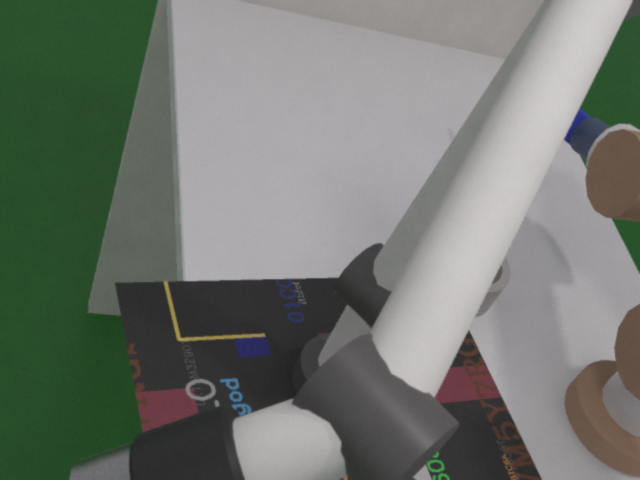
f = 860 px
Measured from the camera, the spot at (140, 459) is 17.0 in away.
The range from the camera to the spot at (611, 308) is 42.8 in.
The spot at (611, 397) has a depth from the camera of 35.7 in.
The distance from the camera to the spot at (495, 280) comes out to 39.4 in.
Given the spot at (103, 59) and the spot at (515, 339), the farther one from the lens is the spot at (103, 59).
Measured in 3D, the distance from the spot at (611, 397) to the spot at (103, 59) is 72.8 in.
